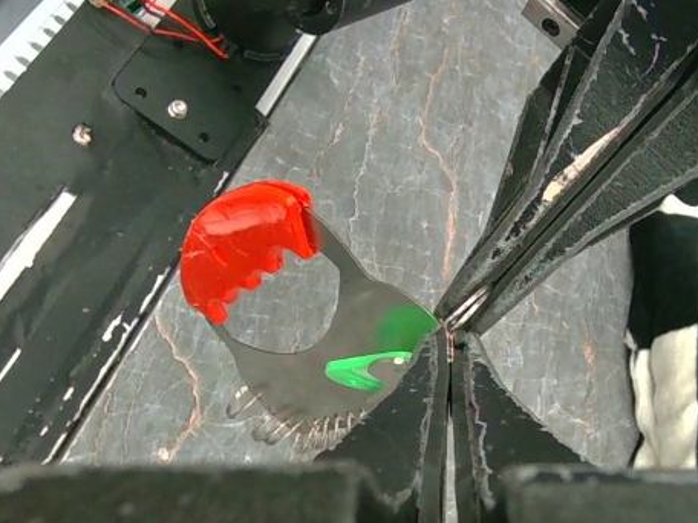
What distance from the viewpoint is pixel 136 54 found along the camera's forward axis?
39.6 centimetres

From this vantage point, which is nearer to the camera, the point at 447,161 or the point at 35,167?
the point at 35,167

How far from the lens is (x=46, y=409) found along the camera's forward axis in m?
0.351

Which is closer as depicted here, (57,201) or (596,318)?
(57,201)

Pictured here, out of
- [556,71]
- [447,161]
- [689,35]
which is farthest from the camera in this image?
[447,161]

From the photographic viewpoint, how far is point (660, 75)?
0.126 meters

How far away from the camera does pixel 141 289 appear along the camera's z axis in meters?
0.383

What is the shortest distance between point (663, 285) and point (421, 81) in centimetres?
27.8

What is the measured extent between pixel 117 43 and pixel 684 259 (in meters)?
0.464

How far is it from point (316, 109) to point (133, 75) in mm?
117

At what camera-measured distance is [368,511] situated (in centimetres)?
4.0

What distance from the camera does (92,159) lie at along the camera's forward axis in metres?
0.379

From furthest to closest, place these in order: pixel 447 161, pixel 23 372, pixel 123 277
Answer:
pixel 447 161, pixel 123 277, pixel 23 372

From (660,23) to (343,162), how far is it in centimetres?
34.8

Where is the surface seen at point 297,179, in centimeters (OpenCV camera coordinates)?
(-3.1, -5.3, 44.4)

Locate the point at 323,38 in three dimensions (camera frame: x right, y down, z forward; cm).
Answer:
(-1.6, -15.6, 47.6)

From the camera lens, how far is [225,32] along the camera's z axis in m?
0.410

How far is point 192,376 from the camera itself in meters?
0.388

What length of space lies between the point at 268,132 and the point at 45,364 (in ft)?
0.611

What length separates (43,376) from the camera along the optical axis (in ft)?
1.159

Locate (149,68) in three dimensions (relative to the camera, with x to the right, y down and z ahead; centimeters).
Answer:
(-11.0, -10.9, 39.8)

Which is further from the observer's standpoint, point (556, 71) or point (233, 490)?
point (556, 71)

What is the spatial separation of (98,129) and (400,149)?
202 mm
